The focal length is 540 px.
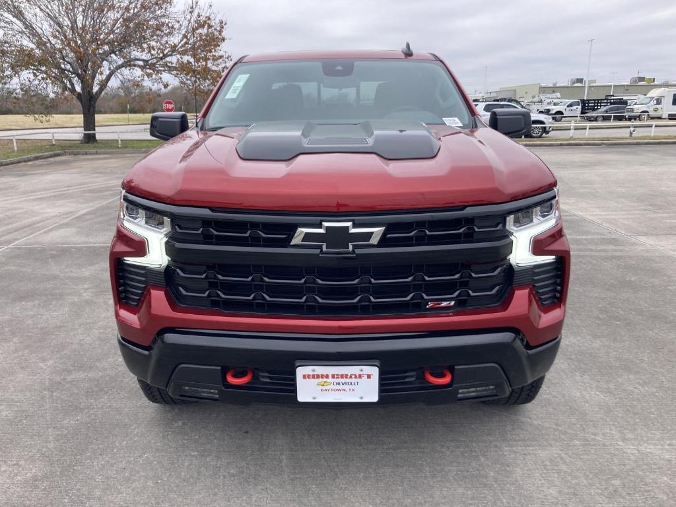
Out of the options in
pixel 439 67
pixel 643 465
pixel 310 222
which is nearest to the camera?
pixel 310 222

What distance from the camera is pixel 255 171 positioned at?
2.08m

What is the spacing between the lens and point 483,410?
113 inches

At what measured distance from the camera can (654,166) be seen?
12.9 metres

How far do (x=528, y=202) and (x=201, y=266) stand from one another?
4.27ft

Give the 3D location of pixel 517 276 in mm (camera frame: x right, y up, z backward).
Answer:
(708, -90, -2115)

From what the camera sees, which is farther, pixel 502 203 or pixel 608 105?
pixel 608 105

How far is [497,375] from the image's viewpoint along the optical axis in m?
2.11

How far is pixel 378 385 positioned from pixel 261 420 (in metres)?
0.99

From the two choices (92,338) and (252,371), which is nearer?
(252,371)

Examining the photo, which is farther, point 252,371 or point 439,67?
point 439,67

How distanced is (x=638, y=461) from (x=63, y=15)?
23.9 meters

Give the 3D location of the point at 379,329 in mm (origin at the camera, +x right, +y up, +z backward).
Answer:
(160, -289, -2053)

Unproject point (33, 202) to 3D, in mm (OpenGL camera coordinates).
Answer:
(-5220, 865, -9203)

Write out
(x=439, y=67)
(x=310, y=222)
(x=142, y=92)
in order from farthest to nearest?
(x=142, y=92)
(x=439, y=67)
(x=310, y=222)

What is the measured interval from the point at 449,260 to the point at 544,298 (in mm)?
499

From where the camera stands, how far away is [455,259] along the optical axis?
2025 mm

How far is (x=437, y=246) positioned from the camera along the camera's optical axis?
2.01m

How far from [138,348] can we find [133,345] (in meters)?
0.04

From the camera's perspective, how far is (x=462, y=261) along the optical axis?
6.68 ft

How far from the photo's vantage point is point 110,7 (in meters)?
20.8

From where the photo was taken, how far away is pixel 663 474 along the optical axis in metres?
2.35

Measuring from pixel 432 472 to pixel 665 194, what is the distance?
8.83 m
